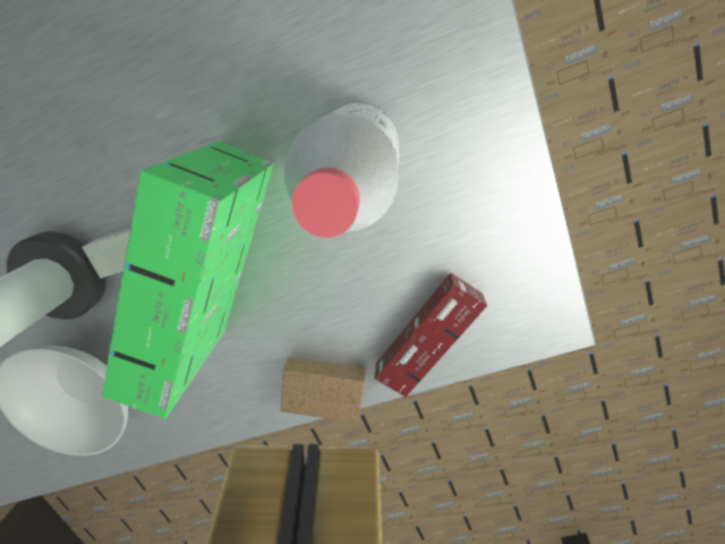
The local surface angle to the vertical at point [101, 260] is 90 degrees.
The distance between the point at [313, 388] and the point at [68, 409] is 30 centimeters.
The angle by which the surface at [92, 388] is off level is 0 degrees.
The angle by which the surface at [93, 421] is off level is 40 degrees.
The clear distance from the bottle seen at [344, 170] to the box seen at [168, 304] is 5 centimeters.
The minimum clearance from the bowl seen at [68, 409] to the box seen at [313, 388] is 16 centimeters.
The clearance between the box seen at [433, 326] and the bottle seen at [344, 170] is 11 centimeters.
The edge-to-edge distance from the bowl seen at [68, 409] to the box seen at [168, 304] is 8 centimeters.
